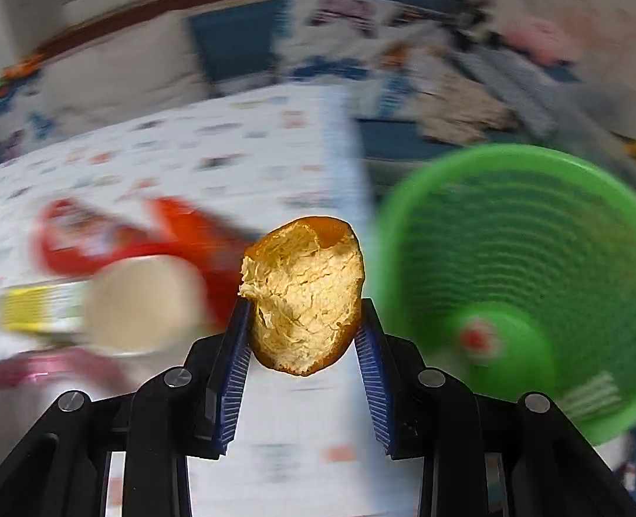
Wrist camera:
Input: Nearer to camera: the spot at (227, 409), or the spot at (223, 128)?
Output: The spot at (227, 409)
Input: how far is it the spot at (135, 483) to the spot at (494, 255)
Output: Roughly 41.2 cm
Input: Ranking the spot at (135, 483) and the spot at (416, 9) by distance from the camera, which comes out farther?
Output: The spot at (416, 9)
